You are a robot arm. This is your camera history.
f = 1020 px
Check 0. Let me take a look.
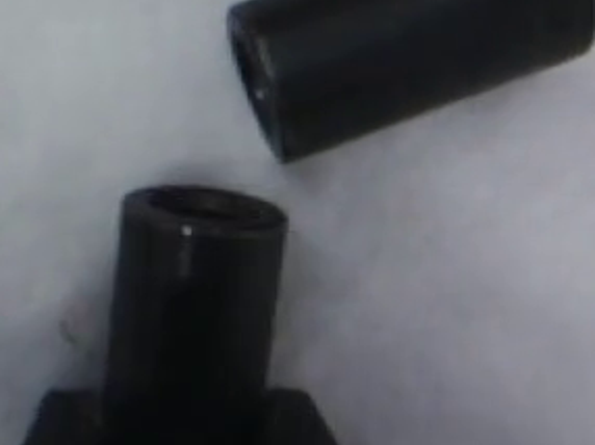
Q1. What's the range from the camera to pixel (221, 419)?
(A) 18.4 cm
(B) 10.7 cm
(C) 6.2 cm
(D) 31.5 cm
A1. B

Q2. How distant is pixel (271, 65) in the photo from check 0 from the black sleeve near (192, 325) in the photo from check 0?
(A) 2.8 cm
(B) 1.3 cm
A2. A

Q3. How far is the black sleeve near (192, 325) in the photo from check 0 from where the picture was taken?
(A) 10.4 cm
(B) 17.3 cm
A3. A

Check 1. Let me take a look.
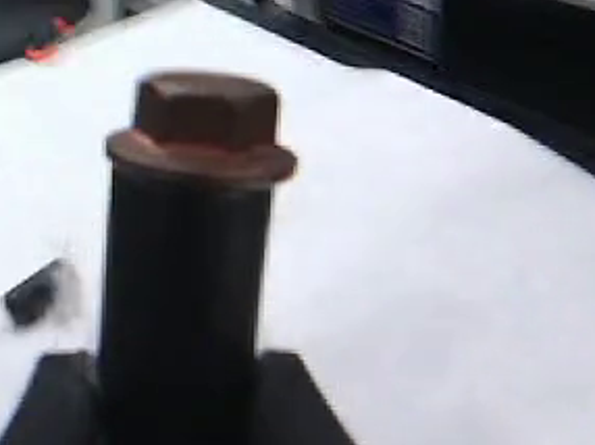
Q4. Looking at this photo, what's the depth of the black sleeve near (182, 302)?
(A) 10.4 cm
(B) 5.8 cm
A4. A

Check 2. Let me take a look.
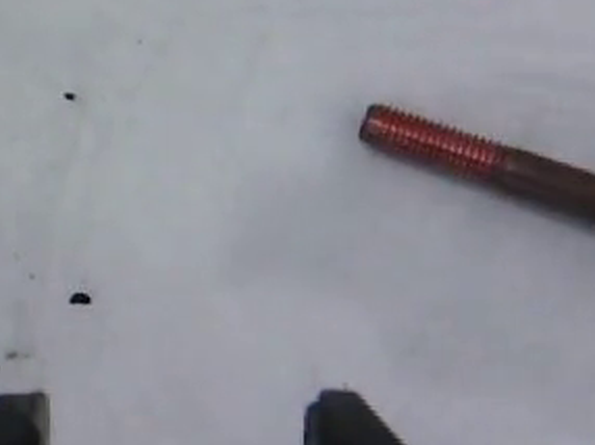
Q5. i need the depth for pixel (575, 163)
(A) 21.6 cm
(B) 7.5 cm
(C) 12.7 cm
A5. A

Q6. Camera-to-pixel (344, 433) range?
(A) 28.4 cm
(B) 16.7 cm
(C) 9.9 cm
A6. C

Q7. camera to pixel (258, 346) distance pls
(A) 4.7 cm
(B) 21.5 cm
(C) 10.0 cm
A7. B

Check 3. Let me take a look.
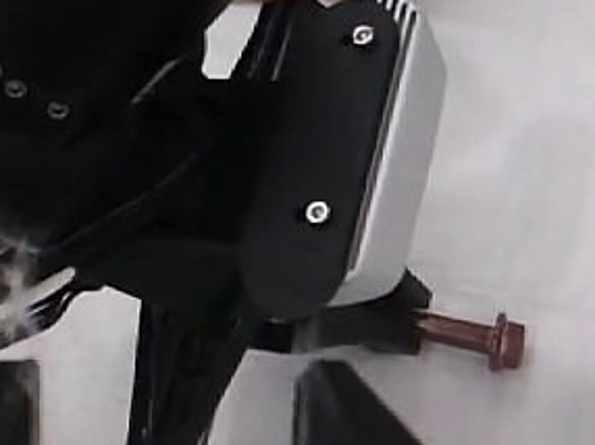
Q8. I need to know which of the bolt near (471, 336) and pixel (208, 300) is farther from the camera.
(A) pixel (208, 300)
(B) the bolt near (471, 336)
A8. B

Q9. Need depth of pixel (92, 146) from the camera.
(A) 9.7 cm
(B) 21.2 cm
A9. B

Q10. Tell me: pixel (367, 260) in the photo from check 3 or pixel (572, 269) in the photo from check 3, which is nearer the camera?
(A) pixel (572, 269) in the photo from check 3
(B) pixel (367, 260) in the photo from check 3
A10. B

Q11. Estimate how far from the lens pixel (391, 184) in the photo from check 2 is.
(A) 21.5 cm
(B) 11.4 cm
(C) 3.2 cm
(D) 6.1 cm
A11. A

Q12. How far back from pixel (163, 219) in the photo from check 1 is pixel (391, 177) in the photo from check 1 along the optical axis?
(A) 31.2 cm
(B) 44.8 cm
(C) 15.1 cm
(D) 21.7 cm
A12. B

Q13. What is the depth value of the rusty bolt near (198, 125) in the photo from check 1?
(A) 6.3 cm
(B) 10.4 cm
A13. B

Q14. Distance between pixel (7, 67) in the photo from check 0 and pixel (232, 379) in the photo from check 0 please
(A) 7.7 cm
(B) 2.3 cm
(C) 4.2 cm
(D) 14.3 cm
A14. C

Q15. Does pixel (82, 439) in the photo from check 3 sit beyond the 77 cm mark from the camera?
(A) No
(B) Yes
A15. A

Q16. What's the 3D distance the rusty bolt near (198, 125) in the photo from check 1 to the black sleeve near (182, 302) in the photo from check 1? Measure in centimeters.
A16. 1.8 cm

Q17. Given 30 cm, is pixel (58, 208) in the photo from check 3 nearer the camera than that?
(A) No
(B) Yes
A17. B

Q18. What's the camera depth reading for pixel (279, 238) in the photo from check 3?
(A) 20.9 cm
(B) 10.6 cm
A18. A

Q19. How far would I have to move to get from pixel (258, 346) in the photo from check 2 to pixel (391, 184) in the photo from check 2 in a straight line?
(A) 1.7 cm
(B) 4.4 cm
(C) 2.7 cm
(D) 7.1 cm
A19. B

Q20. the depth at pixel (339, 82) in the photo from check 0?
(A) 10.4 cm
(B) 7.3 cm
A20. A

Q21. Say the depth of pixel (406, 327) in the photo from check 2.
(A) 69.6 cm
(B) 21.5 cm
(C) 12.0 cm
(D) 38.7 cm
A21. B

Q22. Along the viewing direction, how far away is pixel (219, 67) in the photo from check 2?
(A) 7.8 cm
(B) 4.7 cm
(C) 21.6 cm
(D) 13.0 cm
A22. C

